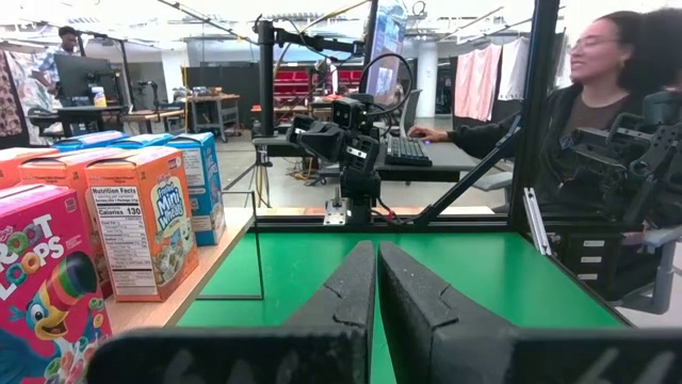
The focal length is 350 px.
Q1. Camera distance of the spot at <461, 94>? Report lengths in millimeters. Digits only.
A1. 5198

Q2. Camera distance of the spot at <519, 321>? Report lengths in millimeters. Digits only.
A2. 493

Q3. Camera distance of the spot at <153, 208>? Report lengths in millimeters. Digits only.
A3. 290

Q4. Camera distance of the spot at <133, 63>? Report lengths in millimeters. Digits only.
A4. 4671

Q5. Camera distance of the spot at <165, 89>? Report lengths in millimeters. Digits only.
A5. 4797

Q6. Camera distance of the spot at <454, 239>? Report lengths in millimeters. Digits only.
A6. 752

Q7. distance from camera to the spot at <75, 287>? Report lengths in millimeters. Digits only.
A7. 203

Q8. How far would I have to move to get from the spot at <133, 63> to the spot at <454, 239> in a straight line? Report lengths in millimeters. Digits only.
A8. 5352

